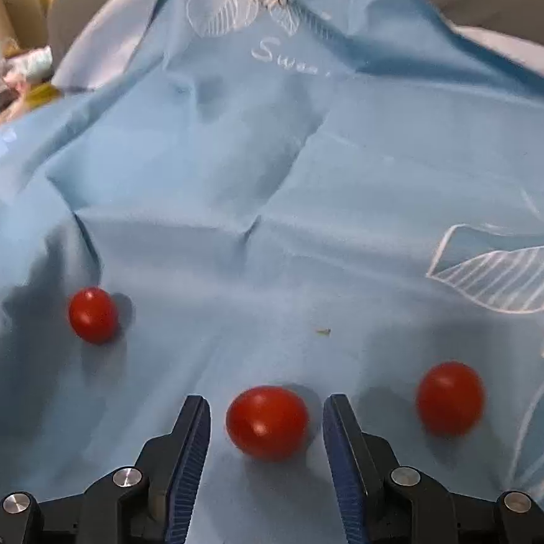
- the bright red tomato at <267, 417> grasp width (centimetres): 3
